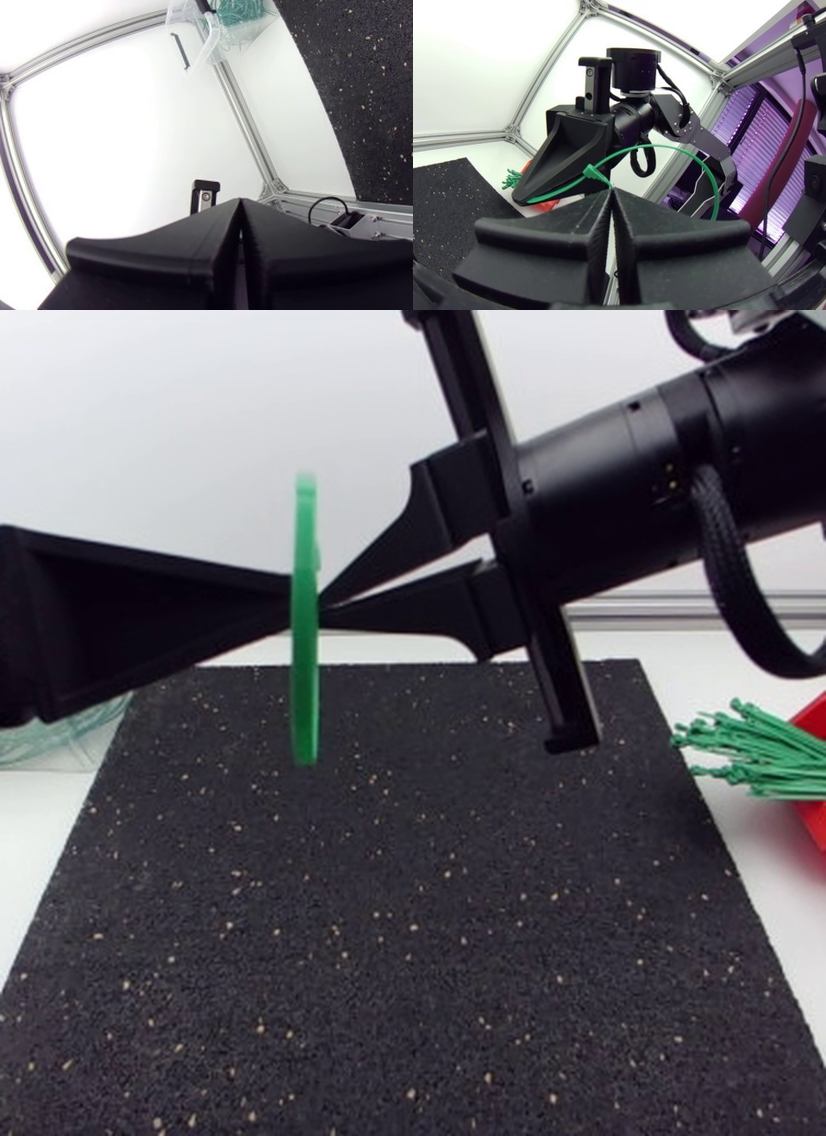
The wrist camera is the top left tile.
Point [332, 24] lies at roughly 0.326 m from the camera.
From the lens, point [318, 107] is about 0.471 m away.
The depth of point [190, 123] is 0.782 m.
